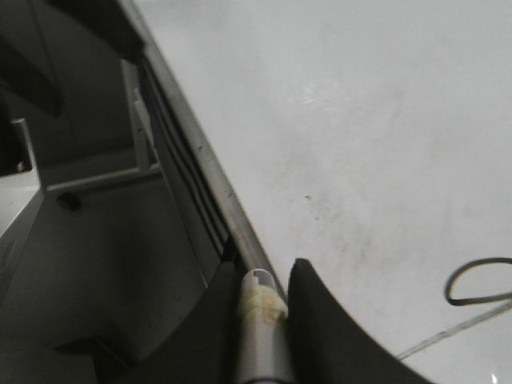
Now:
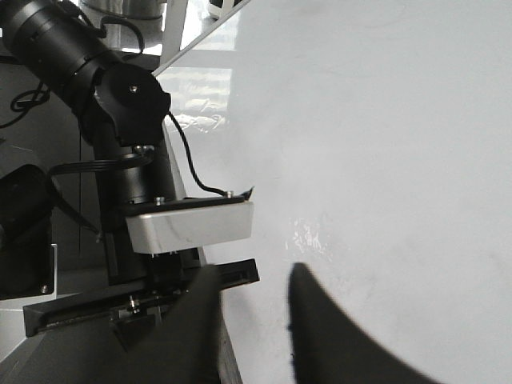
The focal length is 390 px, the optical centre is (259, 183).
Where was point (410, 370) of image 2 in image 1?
on the gripper
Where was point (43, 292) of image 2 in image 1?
[19, 169]
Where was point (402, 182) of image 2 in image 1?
out of view
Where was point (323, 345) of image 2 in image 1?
on the gripper
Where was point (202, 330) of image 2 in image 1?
on the gripper
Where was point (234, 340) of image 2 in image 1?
[238, 191]
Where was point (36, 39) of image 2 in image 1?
moved
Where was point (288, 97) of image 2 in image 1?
out of view
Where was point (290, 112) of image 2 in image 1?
out of view
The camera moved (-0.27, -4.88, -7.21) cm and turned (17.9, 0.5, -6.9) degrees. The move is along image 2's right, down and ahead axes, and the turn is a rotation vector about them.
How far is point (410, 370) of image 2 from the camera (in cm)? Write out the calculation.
In image 1: it moves with the camera, so can't triangulate
Depth ≈ 6.7 cm
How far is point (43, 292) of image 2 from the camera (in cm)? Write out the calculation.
In image 1: (19, 169)
Lens distortion: small
With the camera's turn undone = (19, 169) rotated by (-17.9, -0.5, 6.9) degrees = (4, 263)
Shift in x = 4 - 43 = -39 px
Pixels from centre = 4 - 259 = -255 px
Depth = (focal length · move right - pixels from centre · move ahead) / shift = (390 · (-0.27) - (-255) · (-7.21)) / (-39) = (-105.3 - 1838.55) / (-39) = -1943.85 / (-39) = 49.8 cm
